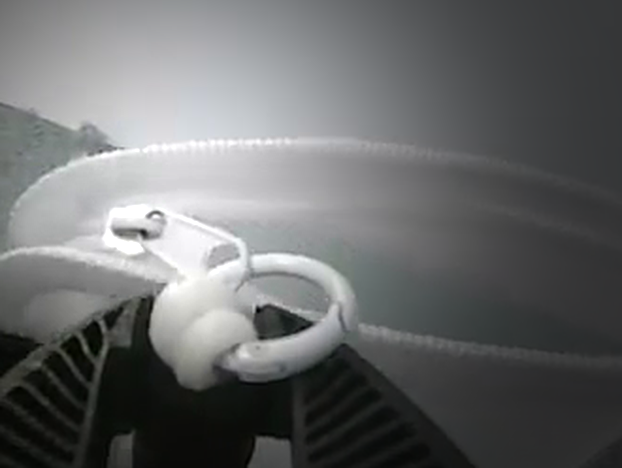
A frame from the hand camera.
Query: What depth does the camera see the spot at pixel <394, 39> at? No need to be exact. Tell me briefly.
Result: Approximately 47 centimetres.
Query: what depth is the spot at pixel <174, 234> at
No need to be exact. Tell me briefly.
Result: 15 centimetres.
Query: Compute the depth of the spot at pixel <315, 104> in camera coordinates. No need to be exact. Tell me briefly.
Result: 51 centimetres.
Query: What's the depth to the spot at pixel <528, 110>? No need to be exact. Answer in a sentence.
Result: The camera is 44 centimetres from the spot at pixel <528, 110>.
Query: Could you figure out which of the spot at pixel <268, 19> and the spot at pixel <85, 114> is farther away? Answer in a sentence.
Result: The spot at pixel <85, 114> is further.
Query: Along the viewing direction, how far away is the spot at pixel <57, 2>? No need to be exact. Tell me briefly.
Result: 58 centimetres or so.
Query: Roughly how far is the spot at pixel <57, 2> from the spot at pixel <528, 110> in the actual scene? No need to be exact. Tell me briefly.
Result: Best guess: 34 centimetres.
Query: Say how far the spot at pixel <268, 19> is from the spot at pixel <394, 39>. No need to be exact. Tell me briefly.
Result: Close to 8 centimetres.
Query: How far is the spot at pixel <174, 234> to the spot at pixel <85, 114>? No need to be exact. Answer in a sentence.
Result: It comes to 48 centimetres.
